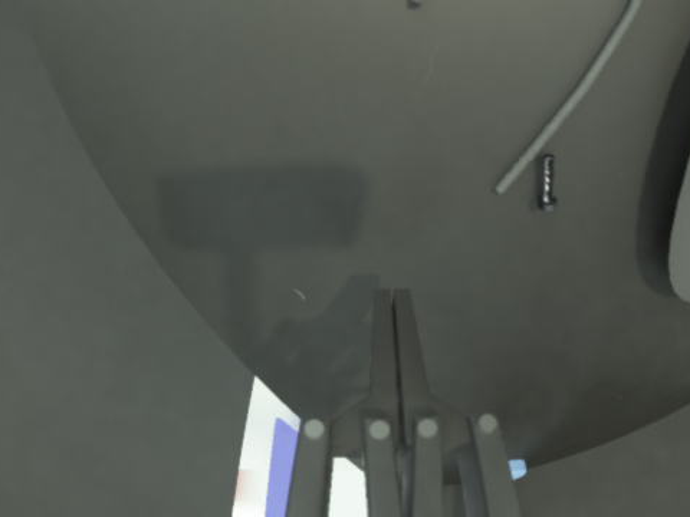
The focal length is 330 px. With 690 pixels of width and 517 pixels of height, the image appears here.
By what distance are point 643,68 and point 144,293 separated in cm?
63.3

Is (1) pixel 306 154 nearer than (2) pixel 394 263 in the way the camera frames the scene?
Yes

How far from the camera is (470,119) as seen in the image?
0.301 feet

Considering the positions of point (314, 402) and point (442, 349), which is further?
point (314, 402)

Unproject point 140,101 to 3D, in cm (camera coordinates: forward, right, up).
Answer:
(8.8, -6.8, 5.2)

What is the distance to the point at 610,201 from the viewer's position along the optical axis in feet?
0.35

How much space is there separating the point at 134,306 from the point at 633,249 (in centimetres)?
60.6

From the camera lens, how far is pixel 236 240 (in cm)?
12.6

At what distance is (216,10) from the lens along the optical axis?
2.80 inches

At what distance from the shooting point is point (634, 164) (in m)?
0.09

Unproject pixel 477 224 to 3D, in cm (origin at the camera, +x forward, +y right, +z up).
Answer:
(11.7, 5.0, 1.3)

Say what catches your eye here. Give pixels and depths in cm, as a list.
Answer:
- bolt [546, 193]: 10.1 cm

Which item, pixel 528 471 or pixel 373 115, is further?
pixel 528 471

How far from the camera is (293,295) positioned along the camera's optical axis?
0.14 metres

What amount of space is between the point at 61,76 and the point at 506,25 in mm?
149

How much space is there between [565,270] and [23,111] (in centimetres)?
60.2

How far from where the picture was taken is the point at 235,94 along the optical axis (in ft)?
0.29

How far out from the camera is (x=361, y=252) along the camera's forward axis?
0.13 metres
